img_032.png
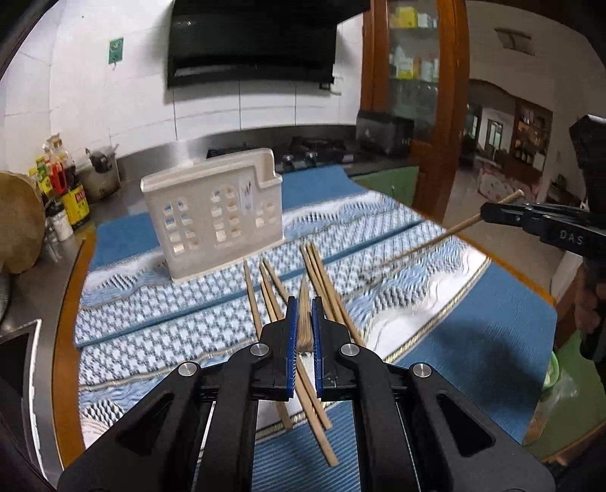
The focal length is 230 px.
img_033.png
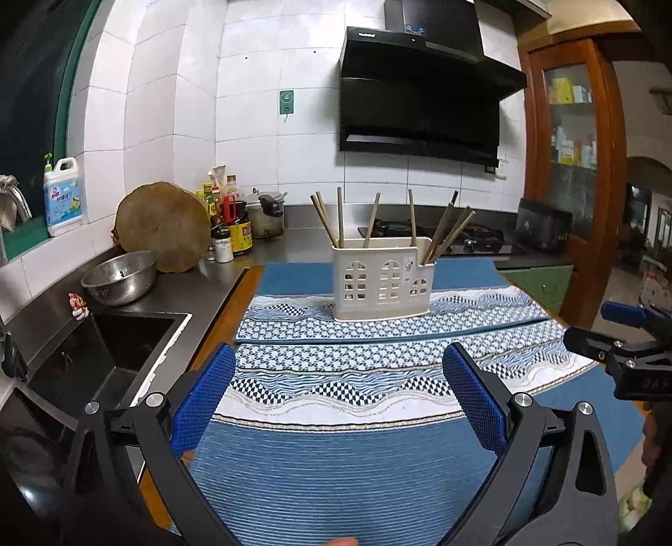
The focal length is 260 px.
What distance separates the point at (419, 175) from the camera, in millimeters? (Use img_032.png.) 1215
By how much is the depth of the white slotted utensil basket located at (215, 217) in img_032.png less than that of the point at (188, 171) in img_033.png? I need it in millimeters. 563
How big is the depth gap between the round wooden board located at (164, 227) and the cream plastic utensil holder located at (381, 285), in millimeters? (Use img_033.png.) 222
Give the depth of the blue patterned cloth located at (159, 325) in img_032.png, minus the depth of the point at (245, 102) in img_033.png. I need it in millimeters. -795
